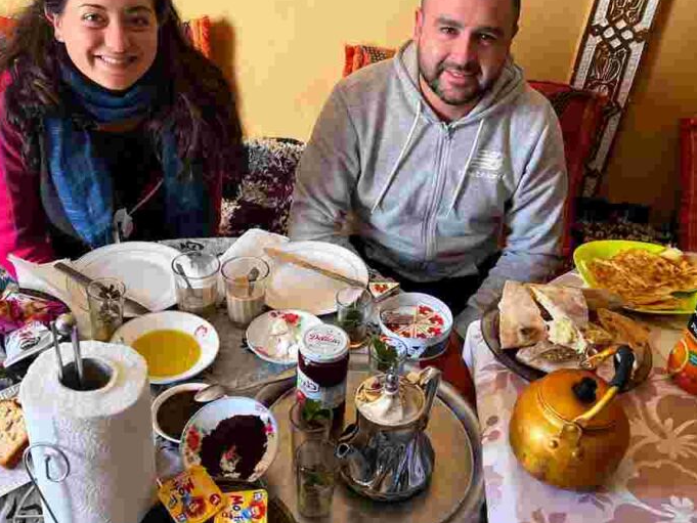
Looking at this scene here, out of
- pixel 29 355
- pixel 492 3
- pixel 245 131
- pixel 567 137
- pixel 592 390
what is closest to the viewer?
pixel 592 390

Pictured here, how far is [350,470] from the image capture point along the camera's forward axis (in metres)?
0.95

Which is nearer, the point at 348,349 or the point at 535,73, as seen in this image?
the point at 348,349

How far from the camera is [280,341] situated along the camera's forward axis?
1.18 meters

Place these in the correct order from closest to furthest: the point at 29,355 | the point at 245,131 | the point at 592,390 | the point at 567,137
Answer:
the point at 592,390 < the point at 29,355 < the point at 567,137 < the point at 245,131

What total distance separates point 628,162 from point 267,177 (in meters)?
1.33

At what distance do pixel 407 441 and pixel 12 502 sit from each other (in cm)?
54

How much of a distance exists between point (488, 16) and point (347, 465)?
1001 mm

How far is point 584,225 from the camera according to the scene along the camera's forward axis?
253 cm

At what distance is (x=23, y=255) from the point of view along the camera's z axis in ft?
5.31

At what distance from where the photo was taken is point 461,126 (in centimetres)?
163

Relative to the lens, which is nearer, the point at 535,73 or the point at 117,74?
the point at 117,74

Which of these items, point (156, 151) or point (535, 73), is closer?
point (156, 151)

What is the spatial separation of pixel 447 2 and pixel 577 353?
0.84 meters

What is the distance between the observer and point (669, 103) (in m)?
2.38

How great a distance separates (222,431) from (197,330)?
0.26 metres

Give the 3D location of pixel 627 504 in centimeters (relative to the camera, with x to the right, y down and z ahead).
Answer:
(35, 30, 86)

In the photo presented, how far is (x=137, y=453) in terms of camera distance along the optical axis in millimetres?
774

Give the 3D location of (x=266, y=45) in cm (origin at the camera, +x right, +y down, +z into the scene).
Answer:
(-30, -78, 254)

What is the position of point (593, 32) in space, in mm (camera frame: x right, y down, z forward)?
(789, -738, 2279)

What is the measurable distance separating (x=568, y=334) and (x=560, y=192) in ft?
2.39

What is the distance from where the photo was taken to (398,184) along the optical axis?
170 centimetres

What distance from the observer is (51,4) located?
1.48 metres
